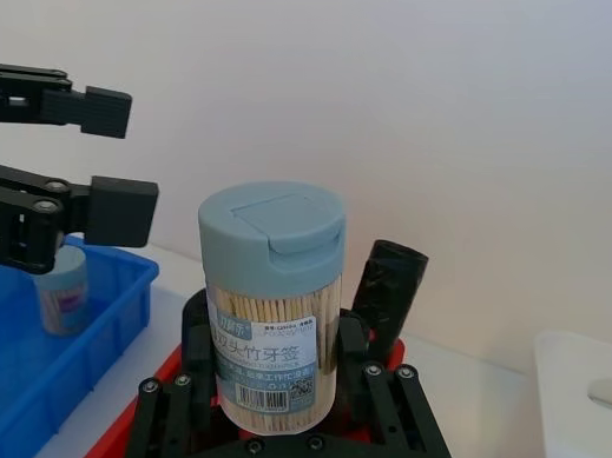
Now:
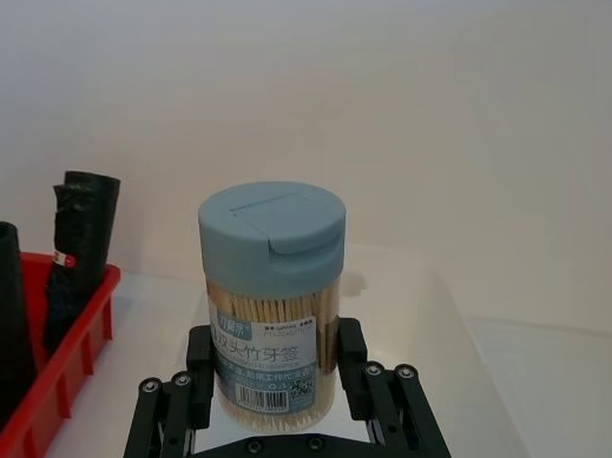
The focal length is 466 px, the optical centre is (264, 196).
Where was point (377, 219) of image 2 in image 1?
out of view
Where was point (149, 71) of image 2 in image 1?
[460, 136]
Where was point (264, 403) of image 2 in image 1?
moved
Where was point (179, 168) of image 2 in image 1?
[467, 238]
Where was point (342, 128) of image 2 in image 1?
out of view
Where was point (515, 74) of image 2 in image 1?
out of view
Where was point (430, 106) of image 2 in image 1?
out of view
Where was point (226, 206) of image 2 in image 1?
moved
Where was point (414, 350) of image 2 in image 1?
out of view
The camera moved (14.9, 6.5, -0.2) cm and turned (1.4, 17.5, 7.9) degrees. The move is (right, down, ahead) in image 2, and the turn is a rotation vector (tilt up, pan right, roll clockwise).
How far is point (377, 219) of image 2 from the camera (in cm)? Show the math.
In image 1: out of view, so can't triangulate
Depth: about 49.6 cm
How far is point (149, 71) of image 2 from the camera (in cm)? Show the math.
In image 1: (460, 136)
Lens distortion: small
Corrected for the turn = (460, 136) rotated by (-1.4, -17.5, -7.9) degrees = (299, 136)
Parallax in x = 299 - 149 = 150 px
Pixels from centre = 299 - 264 = 35 px
Depth = (focal length * move right - pixels from centre * move ahead) / parallax = (466 * 14.9 - 35 * (-0.2)) / 150 = (6943.4 - (-7)) / 150 = 6950.4 / 150 = 46.3 cm
